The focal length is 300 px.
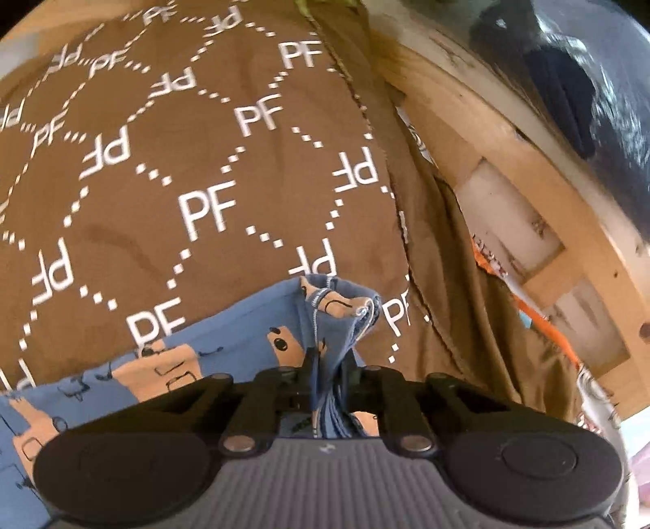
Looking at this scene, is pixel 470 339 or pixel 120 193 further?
pixel 470 339

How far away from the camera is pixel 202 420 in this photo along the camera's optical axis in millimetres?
67

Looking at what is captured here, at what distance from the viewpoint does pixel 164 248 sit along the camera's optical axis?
5.64 inches

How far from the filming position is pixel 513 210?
29.8 centimetres

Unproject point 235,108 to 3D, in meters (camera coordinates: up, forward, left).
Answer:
(0.109, 0.165, 0.059)

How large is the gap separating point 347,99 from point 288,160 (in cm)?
7.7

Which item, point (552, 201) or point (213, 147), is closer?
point (213, 147)

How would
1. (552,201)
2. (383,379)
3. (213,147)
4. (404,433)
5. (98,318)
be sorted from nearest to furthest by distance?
(404,433) → (383,379) → (98,318) → (213,147) → (552,201)

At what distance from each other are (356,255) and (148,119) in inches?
6.43

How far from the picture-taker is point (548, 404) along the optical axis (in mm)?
187

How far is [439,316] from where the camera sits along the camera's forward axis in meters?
0.225

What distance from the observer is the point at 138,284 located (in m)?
0.134

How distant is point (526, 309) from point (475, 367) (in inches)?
2.98

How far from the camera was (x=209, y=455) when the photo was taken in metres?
0.054

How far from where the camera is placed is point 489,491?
41 millimetres

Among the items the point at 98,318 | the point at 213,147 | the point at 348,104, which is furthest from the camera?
the point at 348,104

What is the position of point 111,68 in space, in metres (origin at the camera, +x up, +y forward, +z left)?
(0.163, 0.143, 0.166)

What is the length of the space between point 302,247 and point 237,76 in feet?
0.417

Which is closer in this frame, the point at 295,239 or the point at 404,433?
the point at 404,433

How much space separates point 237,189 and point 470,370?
212 mm

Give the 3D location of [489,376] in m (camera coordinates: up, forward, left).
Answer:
(-0.075, 0.202, -0.126)

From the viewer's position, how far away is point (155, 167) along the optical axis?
0.144 metres

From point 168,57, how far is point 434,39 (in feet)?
1.030
